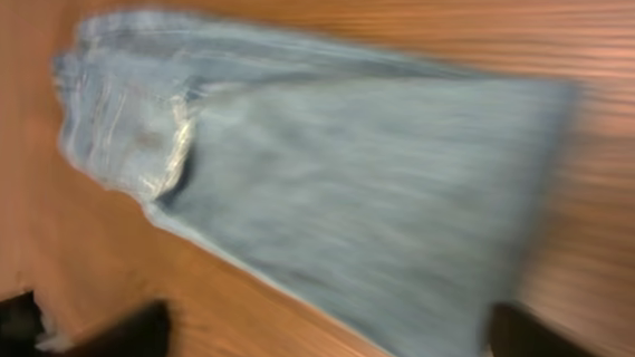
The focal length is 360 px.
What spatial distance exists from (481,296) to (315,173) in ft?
0.494

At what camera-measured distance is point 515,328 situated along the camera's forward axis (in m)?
0.079

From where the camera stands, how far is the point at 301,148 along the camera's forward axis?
303 mm

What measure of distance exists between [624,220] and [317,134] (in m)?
0.202

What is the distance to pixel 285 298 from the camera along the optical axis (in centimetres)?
33.7

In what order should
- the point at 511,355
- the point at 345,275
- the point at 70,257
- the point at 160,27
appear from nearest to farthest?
the point at 511,355 → the point at 345,275 → the point at 160,27 → the point at 70,257

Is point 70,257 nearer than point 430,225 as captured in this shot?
No

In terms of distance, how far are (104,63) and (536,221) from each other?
1.682 ft

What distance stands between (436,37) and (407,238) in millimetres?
135

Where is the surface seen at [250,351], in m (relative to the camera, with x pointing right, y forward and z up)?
(-0.070, 0.377, -0.182)

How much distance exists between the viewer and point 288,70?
11.91 inches

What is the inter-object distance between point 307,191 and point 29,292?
89.7cm

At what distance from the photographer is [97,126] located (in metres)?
0.478

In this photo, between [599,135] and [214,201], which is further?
[214,201]

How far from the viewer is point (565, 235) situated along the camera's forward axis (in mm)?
195

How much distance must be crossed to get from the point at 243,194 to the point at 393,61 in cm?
18.1

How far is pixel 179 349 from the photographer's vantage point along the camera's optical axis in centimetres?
46.6

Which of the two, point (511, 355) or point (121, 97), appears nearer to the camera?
point (511, 355)

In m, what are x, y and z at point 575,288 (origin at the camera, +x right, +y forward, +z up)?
(0.144, 0.194, -0.061)

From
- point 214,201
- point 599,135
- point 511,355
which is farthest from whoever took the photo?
point 214,201

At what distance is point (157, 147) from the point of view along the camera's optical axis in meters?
0.411

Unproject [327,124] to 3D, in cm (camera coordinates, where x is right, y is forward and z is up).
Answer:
(0.8, 28.5, 4.2)

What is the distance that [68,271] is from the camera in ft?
2.272
